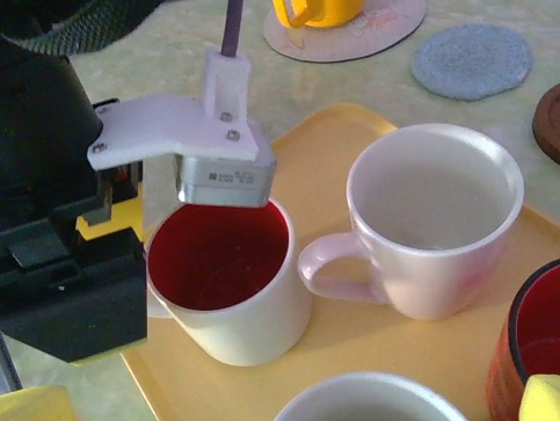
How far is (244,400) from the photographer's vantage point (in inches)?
10.67

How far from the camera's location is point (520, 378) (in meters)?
0.172

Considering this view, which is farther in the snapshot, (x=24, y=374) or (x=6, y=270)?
(x=24, y=374)

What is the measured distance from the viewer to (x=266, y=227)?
0.964ft

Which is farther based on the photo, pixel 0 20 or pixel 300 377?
pixel 300 377

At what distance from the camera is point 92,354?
0.657ft

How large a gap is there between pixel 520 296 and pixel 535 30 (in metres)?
0.348

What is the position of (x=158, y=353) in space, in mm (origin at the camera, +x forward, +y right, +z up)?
(301, -82, -96)

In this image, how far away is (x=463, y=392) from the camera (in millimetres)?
248

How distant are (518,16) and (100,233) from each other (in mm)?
453

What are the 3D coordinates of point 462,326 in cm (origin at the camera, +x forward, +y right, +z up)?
(27.1, 11.1, -7.1)

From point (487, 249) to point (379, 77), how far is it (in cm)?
28.1

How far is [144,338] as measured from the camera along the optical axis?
203 mm

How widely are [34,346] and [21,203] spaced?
61 mm

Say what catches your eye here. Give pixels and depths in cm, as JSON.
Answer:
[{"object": "yellow tray", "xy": [354, 121], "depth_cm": 39.7}, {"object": "red-lined white cup", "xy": [222, 282], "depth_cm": 31.6}]

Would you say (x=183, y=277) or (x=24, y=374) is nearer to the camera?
(x=183, y=277)

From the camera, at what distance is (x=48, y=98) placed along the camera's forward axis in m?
0.166

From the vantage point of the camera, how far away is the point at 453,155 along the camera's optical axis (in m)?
0.242
